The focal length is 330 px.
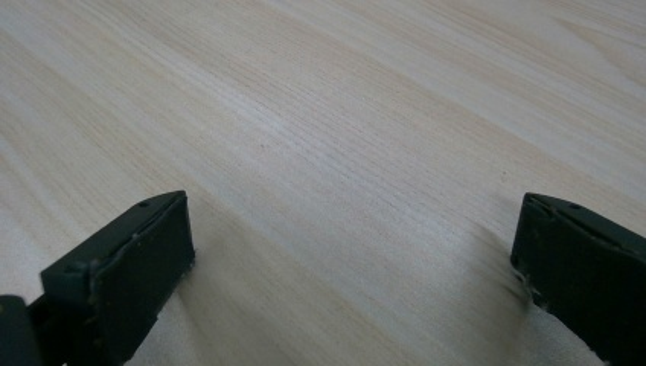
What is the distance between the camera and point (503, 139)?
0.384ft

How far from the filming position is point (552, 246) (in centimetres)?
7.2

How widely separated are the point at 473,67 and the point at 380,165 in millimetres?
61

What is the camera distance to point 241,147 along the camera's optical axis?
0.116 metres

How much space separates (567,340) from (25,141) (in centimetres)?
18.3

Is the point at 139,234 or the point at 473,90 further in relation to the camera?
the point at 473,90

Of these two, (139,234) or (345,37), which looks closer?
(139,234)

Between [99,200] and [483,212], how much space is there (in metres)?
0.124

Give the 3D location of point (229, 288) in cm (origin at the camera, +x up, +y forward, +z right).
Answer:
(-3.1, 9.5, -2.7)

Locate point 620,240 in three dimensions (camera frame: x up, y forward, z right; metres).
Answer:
(-0.011, 0.060, 0.054)

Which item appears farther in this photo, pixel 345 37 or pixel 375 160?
pixel 345 37

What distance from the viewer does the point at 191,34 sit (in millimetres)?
142

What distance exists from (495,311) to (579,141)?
2.80 inches

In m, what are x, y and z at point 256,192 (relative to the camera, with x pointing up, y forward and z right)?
(-0.003, 0.108, -0.021)

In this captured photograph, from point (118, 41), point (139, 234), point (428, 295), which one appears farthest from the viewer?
point (118, 41)

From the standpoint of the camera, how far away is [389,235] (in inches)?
4.00

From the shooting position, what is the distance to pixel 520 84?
12.8cm

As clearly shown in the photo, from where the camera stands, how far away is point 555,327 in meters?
0.089

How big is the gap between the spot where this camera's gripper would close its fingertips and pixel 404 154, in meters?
0.025

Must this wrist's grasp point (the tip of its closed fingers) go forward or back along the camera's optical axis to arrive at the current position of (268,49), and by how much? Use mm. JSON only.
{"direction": "forward", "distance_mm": 25}

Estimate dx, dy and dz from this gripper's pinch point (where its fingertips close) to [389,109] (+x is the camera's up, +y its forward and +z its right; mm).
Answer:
(34, 11, 16)

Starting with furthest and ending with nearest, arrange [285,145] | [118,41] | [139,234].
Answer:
1. [118,41]
2. [285,145]
3. [139,234]

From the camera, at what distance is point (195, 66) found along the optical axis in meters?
0.133

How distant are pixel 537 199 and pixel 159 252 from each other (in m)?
0.086

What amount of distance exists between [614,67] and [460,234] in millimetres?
101

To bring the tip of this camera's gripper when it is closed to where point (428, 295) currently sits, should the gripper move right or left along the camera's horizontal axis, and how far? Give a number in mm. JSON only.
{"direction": "right", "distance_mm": 21}

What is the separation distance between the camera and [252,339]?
0.292ft
